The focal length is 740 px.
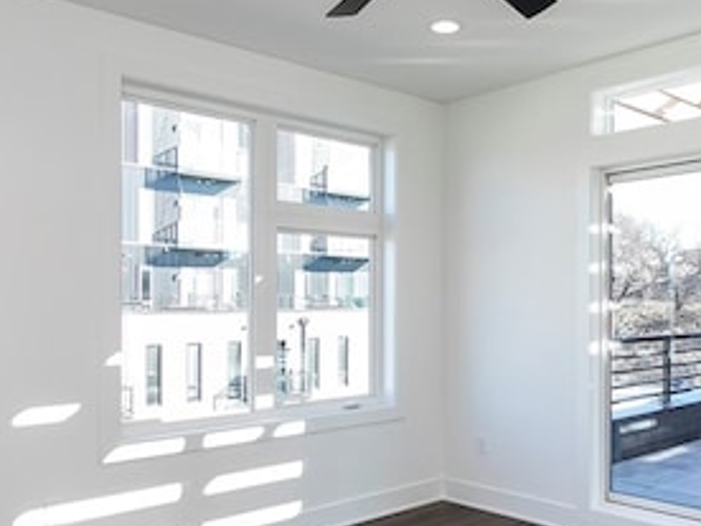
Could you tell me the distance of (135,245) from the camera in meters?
4.10

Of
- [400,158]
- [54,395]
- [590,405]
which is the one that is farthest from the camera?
[400,158]

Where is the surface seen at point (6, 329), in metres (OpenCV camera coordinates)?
(-1.53, 0.31, 3.56)

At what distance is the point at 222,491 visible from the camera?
417 cm

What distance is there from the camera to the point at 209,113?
4.45 meters

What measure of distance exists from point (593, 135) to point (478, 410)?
1991 millimetres

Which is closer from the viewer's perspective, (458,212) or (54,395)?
(54,395)

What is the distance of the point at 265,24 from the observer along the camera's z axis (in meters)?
4.00

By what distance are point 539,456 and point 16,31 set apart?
3.68 meters

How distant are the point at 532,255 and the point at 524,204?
34cm

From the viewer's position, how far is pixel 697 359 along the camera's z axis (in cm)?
409

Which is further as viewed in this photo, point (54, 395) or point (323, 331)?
point (323, 331)

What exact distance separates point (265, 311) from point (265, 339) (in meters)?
0.17

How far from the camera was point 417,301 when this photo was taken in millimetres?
5190

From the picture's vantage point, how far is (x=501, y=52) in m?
4.27

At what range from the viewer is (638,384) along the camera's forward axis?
4379 millimetres

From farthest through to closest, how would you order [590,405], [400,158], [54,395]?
1. [400,158]
2. [590,405]
3. [54,395]

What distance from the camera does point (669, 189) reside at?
420 cm

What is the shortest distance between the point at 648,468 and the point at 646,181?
1.77 m

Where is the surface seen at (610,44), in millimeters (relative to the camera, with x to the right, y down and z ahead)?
(1471, -1217, 4080)

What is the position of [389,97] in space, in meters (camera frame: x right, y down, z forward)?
(0.29, -1.11, 5.10)

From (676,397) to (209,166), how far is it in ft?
10.2

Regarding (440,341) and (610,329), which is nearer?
(610,329)
